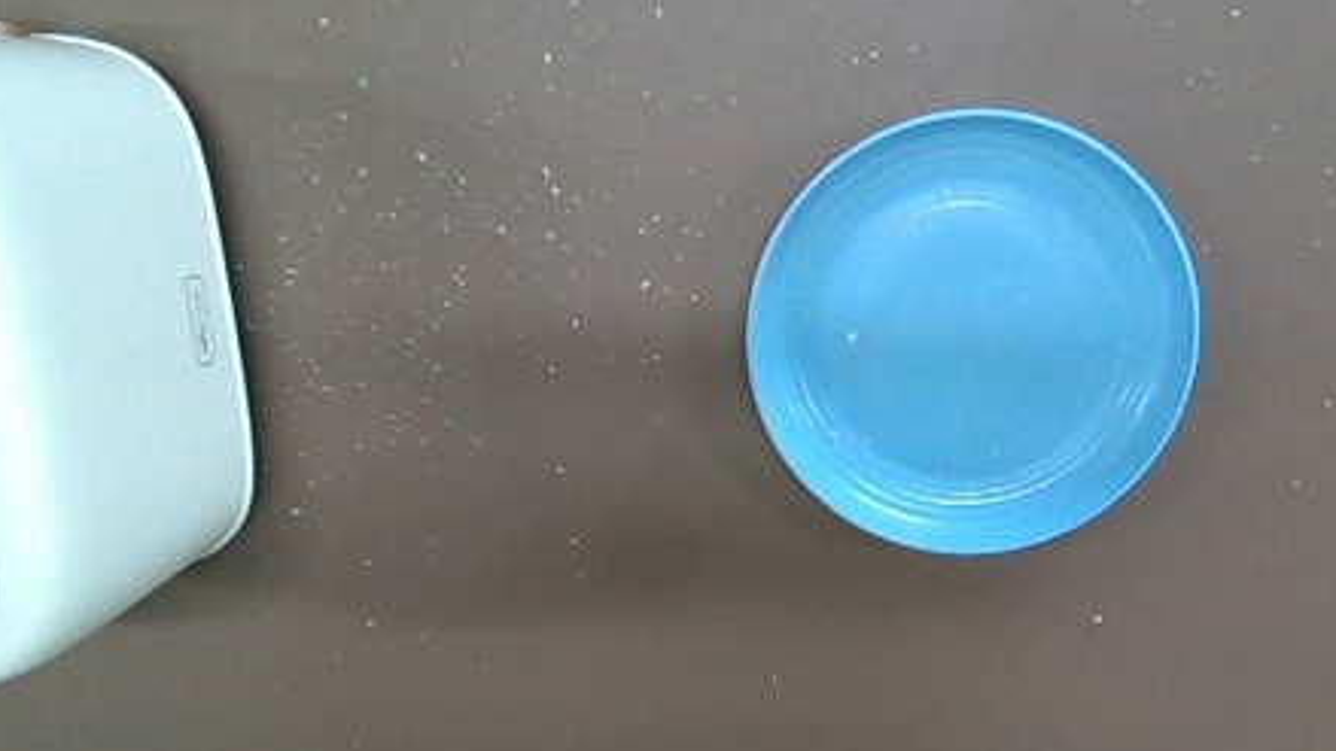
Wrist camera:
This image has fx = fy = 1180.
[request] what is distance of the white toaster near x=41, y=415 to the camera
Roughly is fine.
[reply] 387 mm.
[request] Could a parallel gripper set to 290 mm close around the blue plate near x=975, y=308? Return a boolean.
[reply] True
